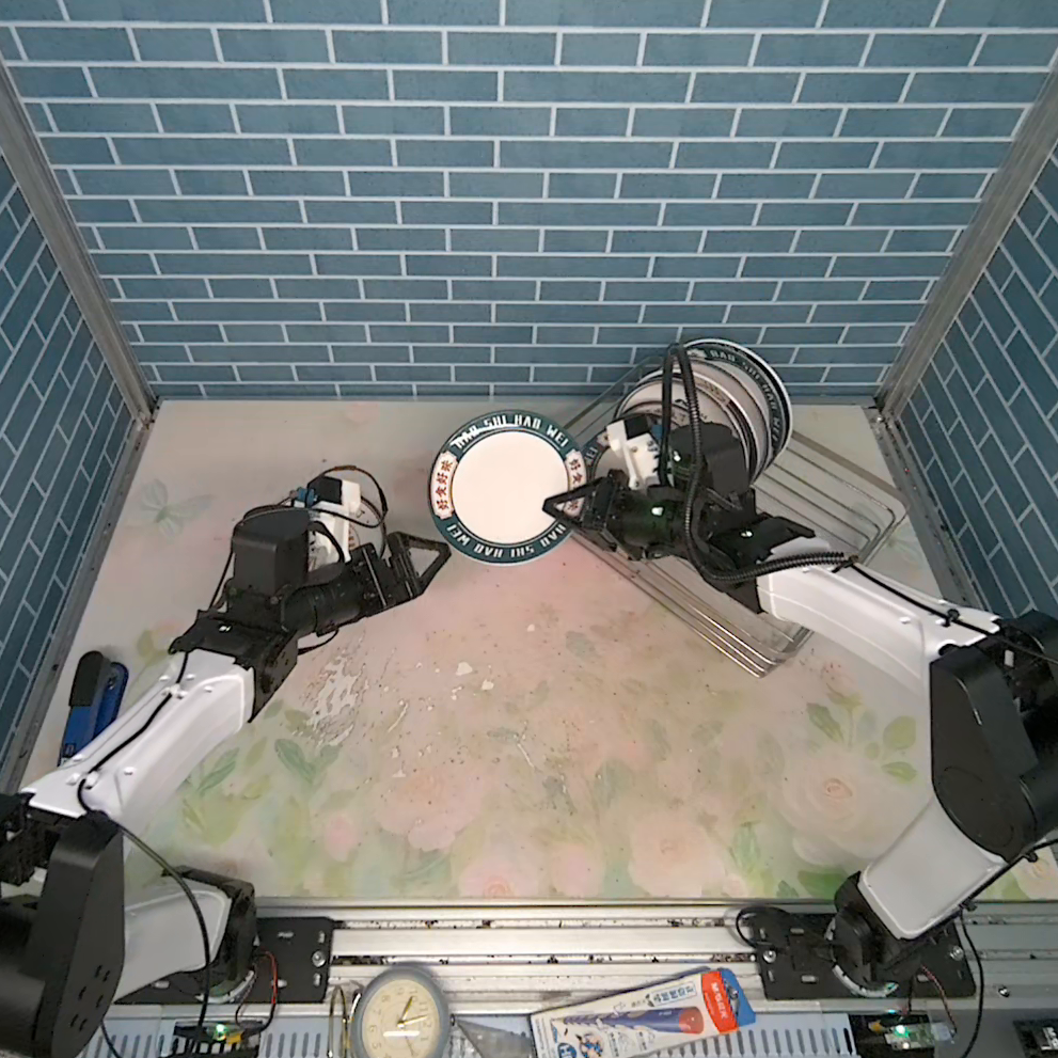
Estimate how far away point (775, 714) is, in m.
0.919
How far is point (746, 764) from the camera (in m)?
0.876
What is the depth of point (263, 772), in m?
0.873
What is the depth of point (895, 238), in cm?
106.1
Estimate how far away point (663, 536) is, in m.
0.759
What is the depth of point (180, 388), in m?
1.253
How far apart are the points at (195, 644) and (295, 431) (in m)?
0.636
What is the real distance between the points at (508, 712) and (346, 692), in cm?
19.3
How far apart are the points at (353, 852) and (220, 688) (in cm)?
34.7
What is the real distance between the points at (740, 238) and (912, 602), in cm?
64.6
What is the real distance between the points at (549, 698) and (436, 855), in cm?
21.2
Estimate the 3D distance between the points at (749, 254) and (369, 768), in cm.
81.6
